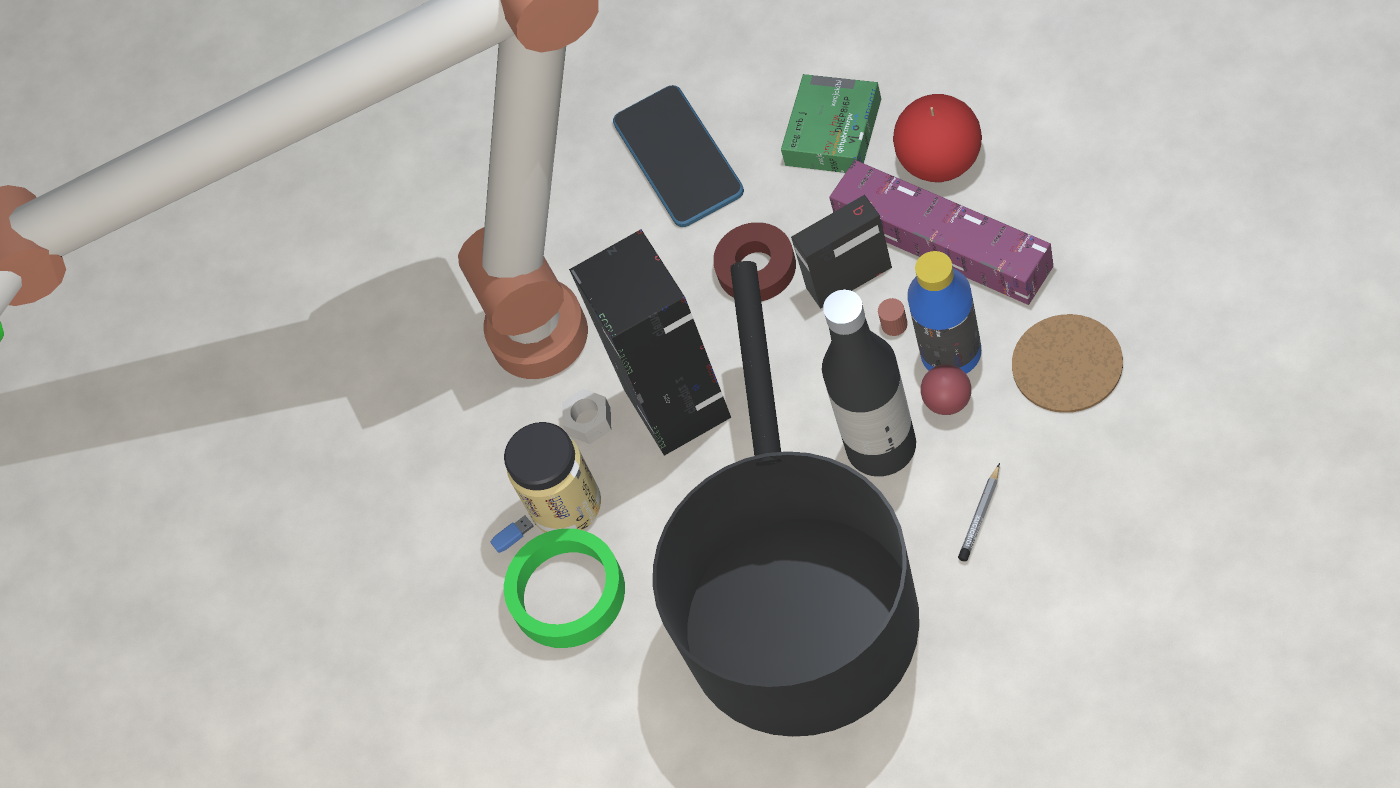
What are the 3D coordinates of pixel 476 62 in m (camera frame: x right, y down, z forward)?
(-0.214, -0.317, 2.335)

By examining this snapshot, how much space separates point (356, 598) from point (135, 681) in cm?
20.2

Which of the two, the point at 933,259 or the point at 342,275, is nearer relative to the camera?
the point at 933,259

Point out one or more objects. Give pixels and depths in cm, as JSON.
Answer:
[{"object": "plug", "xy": [511, 534], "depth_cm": 207.3}, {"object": "ball", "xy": [945, 389], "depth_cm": 202.4}]

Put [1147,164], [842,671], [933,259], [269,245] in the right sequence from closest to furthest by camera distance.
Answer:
[842,671] → [933,259] → [1147,164] → [269,245]

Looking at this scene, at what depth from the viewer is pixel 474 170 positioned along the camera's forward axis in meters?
2.275

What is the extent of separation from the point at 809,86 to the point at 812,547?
0.450 m

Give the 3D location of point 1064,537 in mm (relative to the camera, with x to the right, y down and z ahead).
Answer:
(296, 117, 1984)

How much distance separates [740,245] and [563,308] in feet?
0.545

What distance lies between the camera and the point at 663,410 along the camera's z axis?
2034mm

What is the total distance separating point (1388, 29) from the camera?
215.7cm

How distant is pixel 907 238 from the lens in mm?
2119

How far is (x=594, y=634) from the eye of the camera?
2.016 meters

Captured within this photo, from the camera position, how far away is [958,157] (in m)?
2.120

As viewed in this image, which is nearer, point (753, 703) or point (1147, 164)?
point (753, 703)

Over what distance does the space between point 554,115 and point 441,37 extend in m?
0.126

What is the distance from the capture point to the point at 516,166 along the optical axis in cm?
193.7

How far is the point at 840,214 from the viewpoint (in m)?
2.070
